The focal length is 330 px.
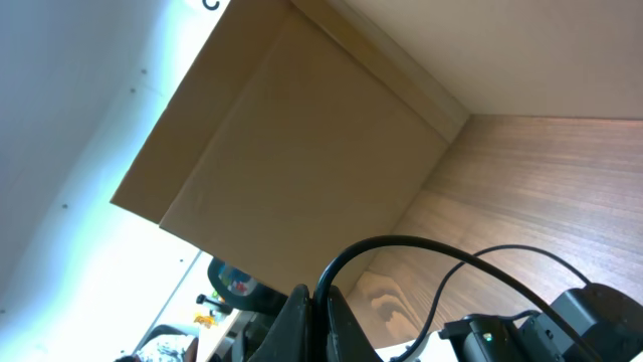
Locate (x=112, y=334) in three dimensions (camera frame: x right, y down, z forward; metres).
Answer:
(-1.448, 1.081, 2.266)

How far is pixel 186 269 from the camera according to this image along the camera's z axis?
2288mm

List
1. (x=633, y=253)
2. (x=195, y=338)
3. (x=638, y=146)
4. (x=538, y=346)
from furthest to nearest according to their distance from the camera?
(x=195, y=338) > (x=638, y=146) > (x=633, y=253) > (x=538, y=346)

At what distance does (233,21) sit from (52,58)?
1.587 metres

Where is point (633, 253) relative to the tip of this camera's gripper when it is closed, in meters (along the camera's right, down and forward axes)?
(0.494, 0.080, 0.412)

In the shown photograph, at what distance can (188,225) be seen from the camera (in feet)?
2.962

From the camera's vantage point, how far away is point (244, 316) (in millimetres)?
2004

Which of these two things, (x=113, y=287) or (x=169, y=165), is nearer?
(x=169, y=165)

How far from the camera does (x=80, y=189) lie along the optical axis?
1.971 meters

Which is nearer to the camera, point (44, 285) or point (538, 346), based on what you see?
point (538, 346)

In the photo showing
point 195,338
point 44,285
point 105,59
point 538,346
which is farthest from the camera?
point 195,338

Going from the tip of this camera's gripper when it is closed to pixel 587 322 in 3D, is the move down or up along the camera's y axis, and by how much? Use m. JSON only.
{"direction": "down", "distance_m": 0.085}

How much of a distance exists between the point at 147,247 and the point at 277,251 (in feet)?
5.299

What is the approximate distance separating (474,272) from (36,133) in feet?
7.467

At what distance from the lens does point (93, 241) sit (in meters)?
2.072

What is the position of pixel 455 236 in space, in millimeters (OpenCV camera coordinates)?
(344, 141, 813)

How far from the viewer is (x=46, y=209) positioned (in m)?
1.940

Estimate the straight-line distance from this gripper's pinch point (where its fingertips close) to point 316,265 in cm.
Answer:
93.7

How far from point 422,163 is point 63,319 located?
250.1cm

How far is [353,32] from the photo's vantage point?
2.811 feet

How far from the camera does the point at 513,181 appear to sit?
759mm

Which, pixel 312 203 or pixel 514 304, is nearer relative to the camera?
pixel 514 304

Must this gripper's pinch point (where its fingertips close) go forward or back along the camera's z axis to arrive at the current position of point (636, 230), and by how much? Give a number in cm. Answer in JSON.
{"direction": "forward", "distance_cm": 42.4}

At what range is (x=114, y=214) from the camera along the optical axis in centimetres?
206.5

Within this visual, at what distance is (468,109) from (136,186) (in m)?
0.981

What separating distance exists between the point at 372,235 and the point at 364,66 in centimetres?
50.7

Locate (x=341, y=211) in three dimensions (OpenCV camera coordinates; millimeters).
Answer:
(69, 95, 985)
